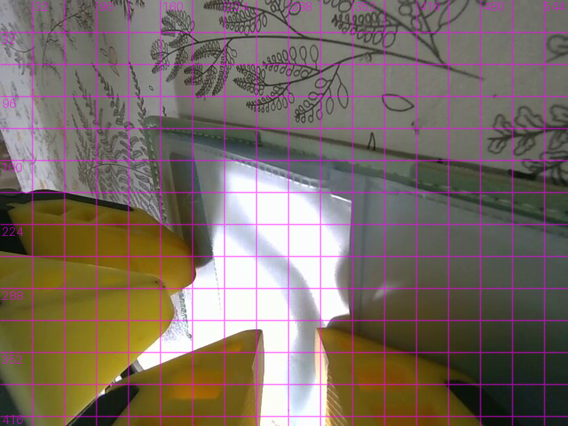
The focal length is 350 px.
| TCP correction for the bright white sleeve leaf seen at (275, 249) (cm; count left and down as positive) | (0, -2) |
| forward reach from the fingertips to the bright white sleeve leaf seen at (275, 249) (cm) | 2 |
